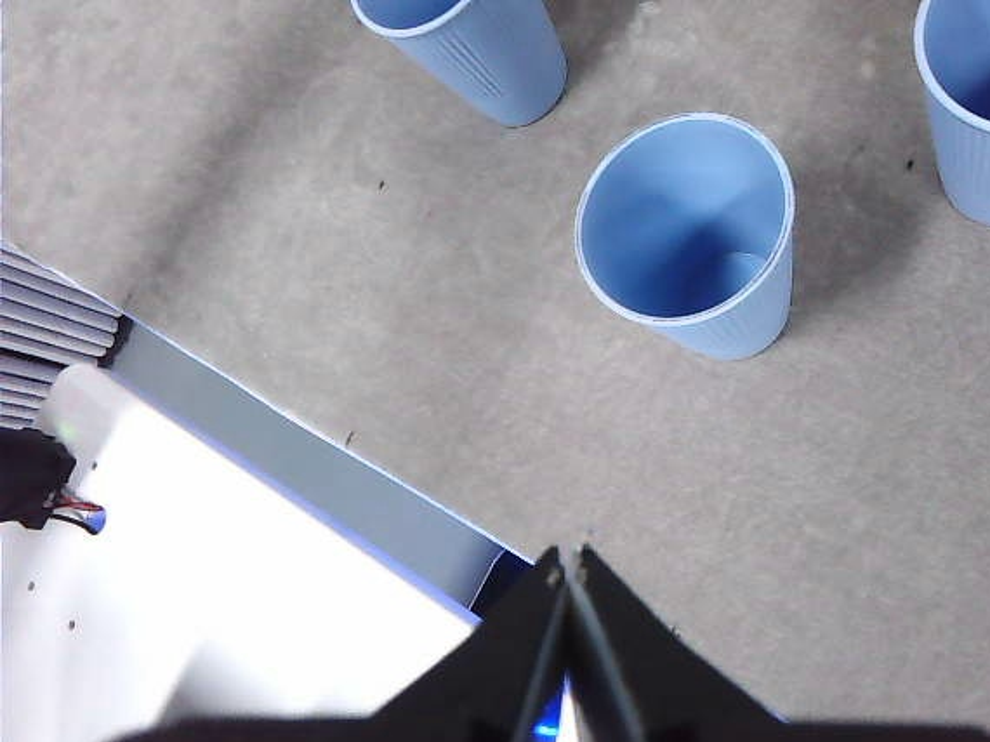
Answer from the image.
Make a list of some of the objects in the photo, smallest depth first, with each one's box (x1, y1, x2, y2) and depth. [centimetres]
- blue plastic cup: [577, 113, 794, 360]; 34.9 cm
- blue plastic cup: [353, 0, 568, 127]; 39.4 cm

